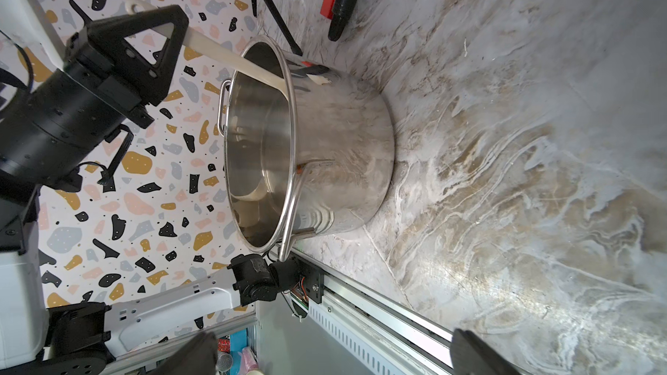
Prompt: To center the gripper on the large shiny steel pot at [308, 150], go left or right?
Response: Should be left.

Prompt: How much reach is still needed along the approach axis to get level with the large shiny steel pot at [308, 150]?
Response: Still 7.3 in.

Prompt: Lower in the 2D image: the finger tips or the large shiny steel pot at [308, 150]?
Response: In the 2D image, the finger tips appear lower than the large shiny steel pot at [308, 150].

